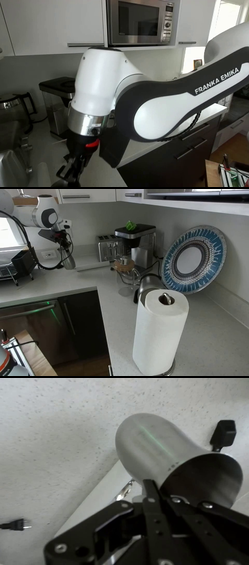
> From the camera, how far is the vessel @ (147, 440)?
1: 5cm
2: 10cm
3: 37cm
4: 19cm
4
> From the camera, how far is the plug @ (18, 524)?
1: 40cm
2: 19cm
1
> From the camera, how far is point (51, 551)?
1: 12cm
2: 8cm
2
